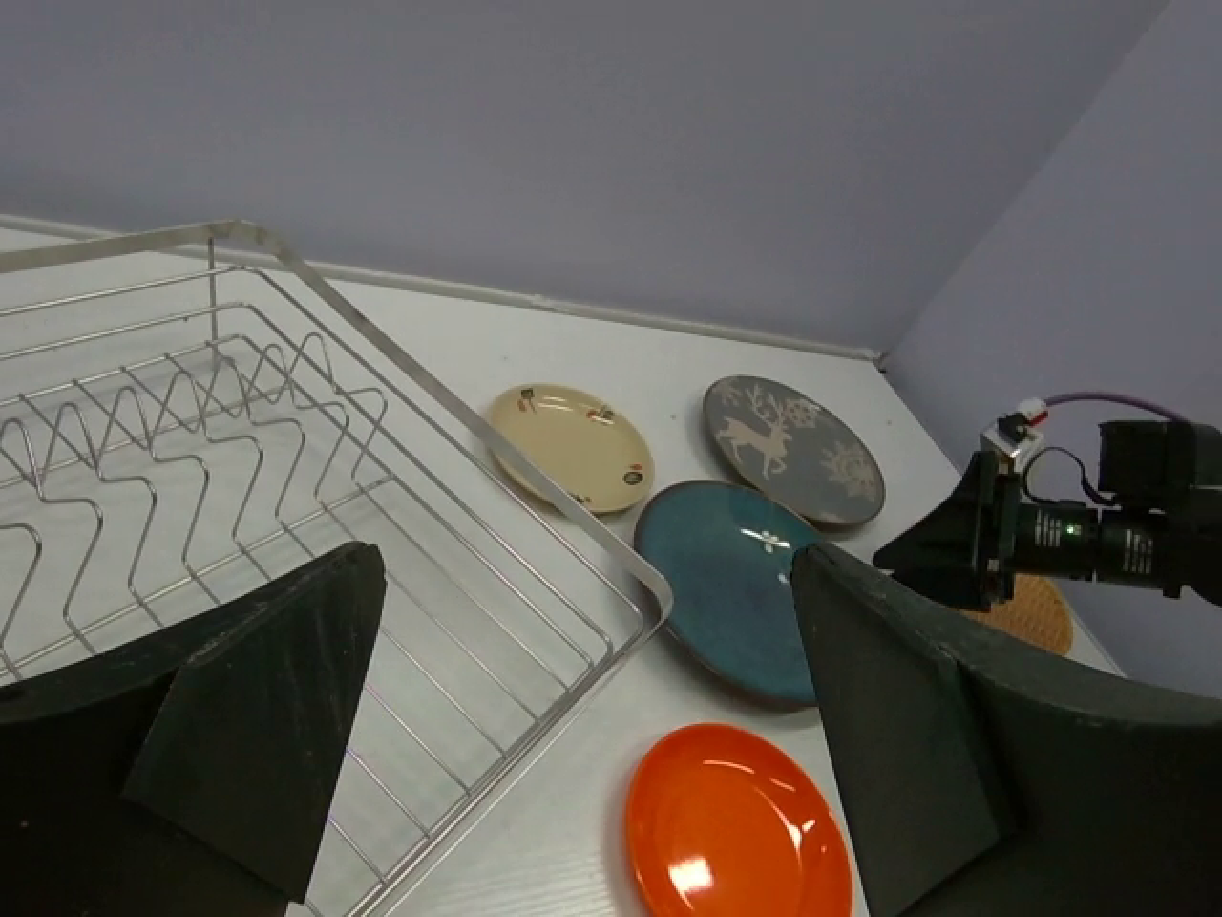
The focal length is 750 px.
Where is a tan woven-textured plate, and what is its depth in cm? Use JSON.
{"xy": [1037, 616], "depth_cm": 73.9}
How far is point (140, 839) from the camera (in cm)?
7.4
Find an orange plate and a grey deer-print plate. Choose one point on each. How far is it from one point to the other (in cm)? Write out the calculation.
Orange plate: pixel (732, 830), depth: about 46.0 cm
Grey deer-print plate: pixel (783, 440), depth: about 79.6 cm
Offset across the image: about 27.6 cm
Depth offset = 79.6 - 46.0 = 33.6 cm
Straight-line distance = sqrt(offset across the image^2 + depth offset^2) = sqrt(27.6^2 + 33.6^2) = 43.5 cm
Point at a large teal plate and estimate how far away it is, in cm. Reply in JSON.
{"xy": [718, 539], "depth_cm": 63.6}
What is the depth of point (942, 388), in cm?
102.1
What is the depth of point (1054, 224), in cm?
88.8
